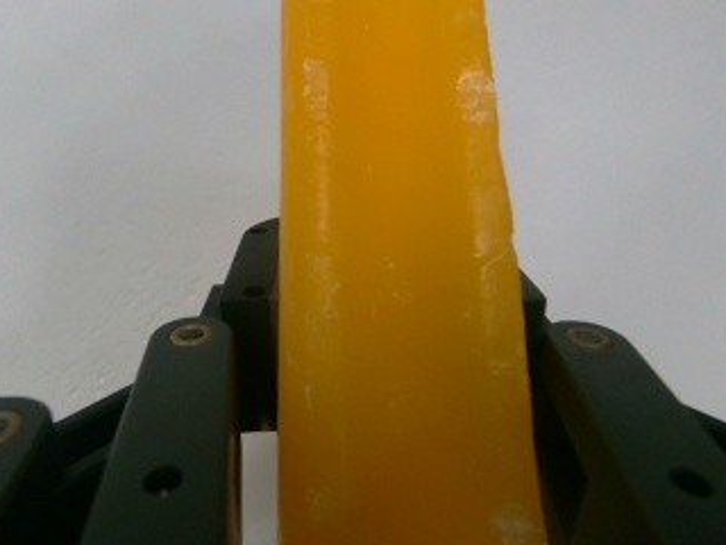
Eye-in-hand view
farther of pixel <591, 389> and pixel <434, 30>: pixel <434, 30>
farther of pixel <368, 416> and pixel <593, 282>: pixel <593, 282>
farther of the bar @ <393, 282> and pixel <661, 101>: pixel <661, 101>
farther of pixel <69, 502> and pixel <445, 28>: pixel <445, 28>
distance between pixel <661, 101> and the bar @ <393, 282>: 167 millimetres
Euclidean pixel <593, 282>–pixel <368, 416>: 132 millimetres
